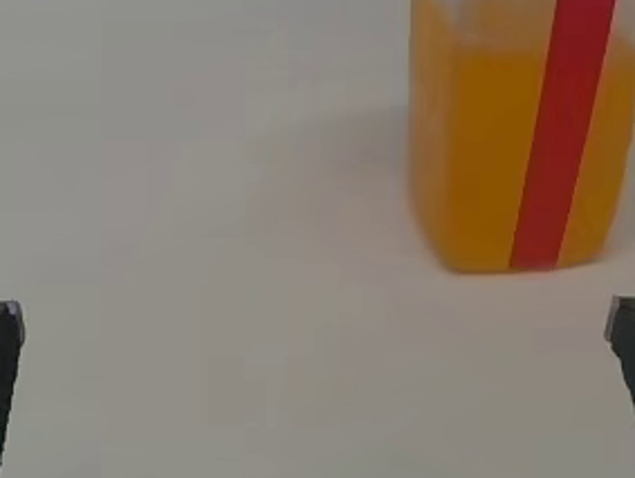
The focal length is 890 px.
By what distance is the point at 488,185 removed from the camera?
0.203m

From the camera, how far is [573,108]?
19.2 centimetres

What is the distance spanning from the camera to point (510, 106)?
192 millimetres

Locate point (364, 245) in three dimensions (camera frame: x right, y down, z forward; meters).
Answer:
(0.012, 0.002, 0.225)

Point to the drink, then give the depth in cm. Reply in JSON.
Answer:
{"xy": [497, 124], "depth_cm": 19.5}

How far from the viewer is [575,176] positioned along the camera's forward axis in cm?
20.2

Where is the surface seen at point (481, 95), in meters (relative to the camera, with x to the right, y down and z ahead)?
(0.034, -0.031, 0.192)

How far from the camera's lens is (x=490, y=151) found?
0.198m

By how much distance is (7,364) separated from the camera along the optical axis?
0.098 meters

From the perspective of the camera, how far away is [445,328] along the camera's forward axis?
19.9 cm

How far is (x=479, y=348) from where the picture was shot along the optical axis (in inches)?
7.61
